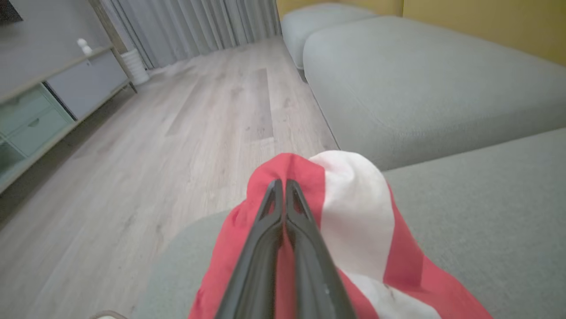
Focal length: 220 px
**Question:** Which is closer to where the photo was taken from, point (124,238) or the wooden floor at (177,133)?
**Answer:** point (124,238)

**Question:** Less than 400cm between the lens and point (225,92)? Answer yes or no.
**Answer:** yes

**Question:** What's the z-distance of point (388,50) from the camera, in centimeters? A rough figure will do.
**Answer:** 73cm

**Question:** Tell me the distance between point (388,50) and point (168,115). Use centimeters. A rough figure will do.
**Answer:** 154cm

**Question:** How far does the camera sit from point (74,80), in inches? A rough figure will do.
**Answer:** 61in

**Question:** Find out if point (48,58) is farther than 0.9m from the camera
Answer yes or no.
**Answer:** yes

